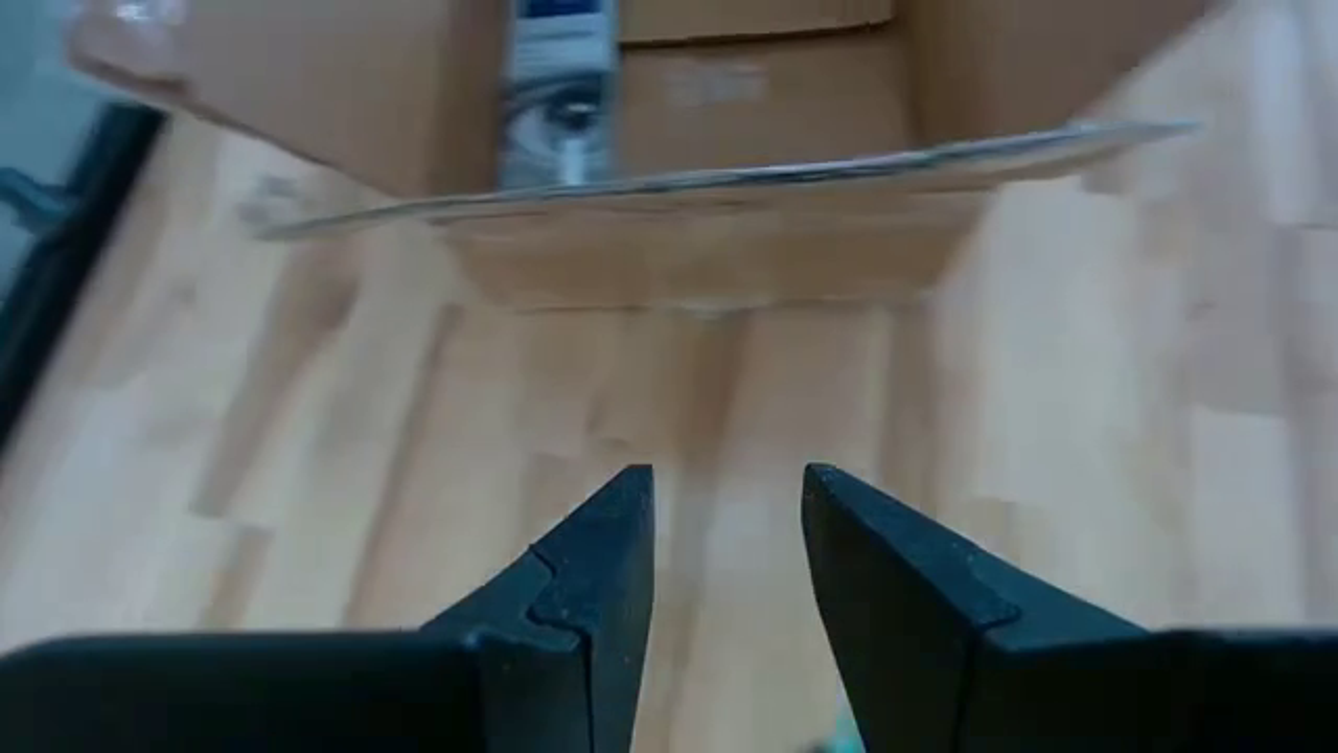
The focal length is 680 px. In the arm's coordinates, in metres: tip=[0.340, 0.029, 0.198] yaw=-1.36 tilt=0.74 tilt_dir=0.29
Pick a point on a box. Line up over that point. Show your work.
Box: at (768, 82)
Where the gripper would land: (732, 603)
Error right in the picture ≈ 0.027 m
Error up in the picture ≈ 0.269 m
Picture right, in the arm's axes = (cos(yaw), sin(yaw)) = (cos(-1.36), sin(-1.36)) = (0.209, -0.978)
Picture up, in the arm's axes = (-sin(yaw), cos(yaw)) = (0.978, 0.209)
Move = error right · picture right + error up · picture up = 0.027 · (0.209, -0.978) + 0.269 · (0.978, 0.209) = (0.269, 0.030) m
New position = tip + move = (0.340, 0.029) + (0.269, 0.030) = (0.609, 0.059) m
Distance to move = √(0.269² + 0.030²) = 0.271 m
Lined up to begin with (within 0.02 m)? 0.271 ≥ 0.02, so no
